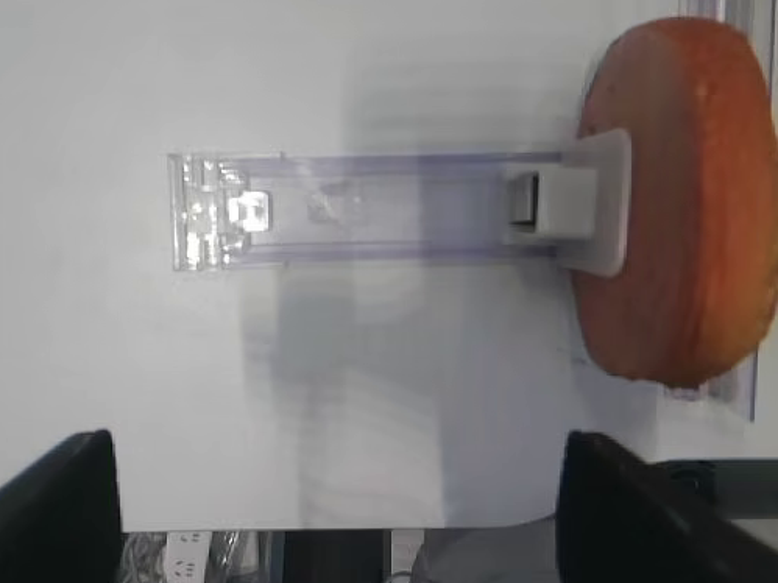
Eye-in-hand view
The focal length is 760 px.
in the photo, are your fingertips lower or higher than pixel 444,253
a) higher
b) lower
b
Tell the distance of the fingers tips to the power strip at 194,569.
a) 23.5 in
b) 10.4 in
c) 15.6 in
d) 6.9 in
d
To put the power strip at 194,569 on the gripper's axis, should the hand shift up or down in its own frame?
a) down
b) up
a
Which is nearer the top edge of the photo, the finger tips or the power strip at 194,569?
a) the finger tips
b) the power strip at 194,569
a
